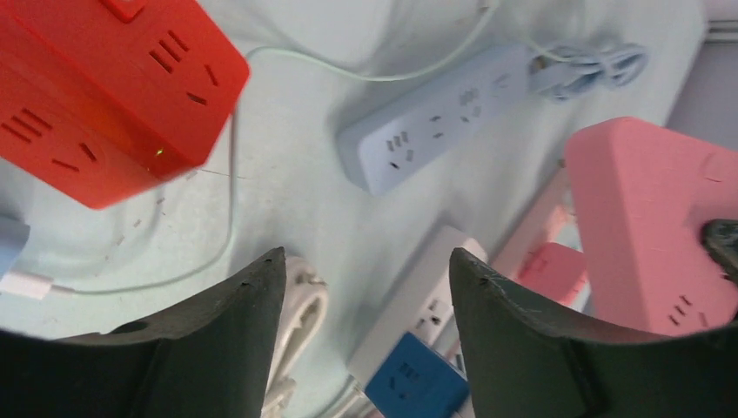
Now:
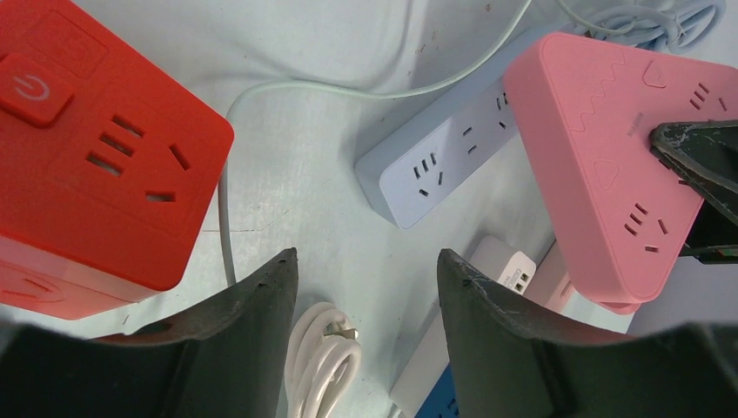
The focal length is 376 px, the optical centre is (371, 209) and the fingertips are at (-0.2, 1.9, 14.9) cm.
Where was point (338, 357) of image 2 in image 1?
[304, 300]
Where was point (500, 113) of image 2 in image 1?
[464, 108]
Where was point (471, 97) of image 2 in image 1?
[441, 92]
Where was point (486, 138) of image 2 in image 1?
[451, 128]
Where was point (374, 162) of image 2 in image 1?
[355, 132]
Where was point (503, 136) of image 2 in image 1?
[465, 130]
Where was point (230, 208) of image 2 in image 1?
[236, 144]
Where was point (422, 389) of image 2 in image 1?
[379, 357]
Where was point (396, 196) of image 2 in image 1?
[370, 164]
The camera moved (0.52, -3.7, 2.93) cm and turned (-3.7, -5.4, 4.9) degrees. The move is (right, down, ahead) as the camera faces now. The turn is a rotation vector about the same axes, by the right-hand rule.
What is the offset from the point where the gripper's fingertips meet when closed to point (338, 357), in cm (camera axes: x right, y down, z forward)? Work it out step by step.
Same point in image 1: (304, 300)
Lens distortion: small
With the camera's turn undone = (304, 300) rotated by (3.7, 5.4, -4.9) degrees = (347, 278)
Disparity in y = 278 − 357 = -79 px
Pixels from centre = 278 − 209 = 69 px
Depth = (focal length × move down − pixels from centre × move ahead) / disparity = (376 × (-3.7) − 69 × 2.93) / (-79) = (-1391.2 − 202.17) / (-79) = -1593.37 / (-79) = 20.2 cm
Right of the camera = (x − centre x) × depth / focal length = (338 − 371) × 20.2 / 376 = -1.8 cm
Down from the camera = (y − centre y) × depth / focal length = (357 − 209) × 20.2 / 376 = 8.0 cm
From the fingertips = (right, down, depth) − fingertips = (-1.8, 8.0, 20.2) − (-0.2, 1.9, 14.9) = (-1.6, 6.1, 5.3) cm
If I closed now, would that point be between the fingertips? no
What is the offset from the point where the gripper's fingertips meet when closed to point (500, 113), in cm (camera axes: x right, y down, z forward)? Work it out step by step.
Same point in image 1: (464, 108)
Lens distortion: small
With the camera's turn undone = (464, 108) rotated by (3.7, 5.4, -4.9) degrees = (494, 69)
Disparity in y = 69 − 113 = -44 px
Pixels from centre = 69 − 209 = -140 px
Depth = (focal length × move down − pixels from centre × move ahead) / disparity = (376 × (-3.7) − (-140) × 2.93) / (-44) = (-1391.2 − (-410.2)) / (-44) = -981 / (-44) = 22.3 cm
Right of the camera = (x − centre x) × depth / focal length = (500 − 371) × 22.3 / 376 = 7.7 cm
Down from the camera = (y − centre y) × depth / focal length = (113 − 209) × 22.3 / 376 = -5.7 cm
From the fingertips = (right, down, depth) − fingertips = (7.7, -5.7, 22.3) − (-0.2, 1.9, 14.9) = (7.9, -7.6, 7.4) cm
If I closed now, would that point be between the fingertips? no
